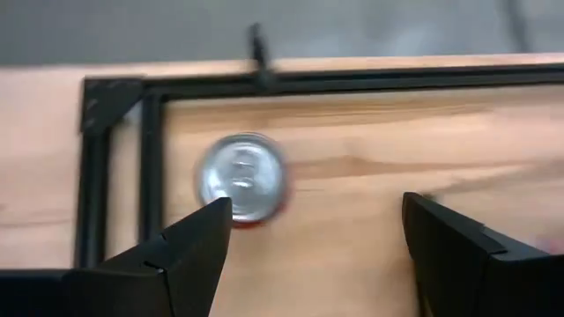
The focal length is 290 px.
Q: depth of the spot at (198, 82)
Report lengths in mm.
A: roughly 294 millimeters
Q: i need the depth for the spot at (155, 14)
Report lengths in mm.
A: roughly 1111 millimeters
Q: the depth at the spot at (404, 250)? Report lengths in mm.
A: roughly 290 millimeters
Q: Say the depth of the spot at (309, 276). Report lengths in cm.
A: roughly 27.7 centimeters
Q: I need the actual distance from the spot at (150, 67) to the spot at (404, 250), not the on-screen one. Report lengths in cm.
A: roughly 32.2 centimeters
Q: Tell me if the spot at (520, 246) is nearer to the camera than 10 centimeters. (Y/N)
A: Y
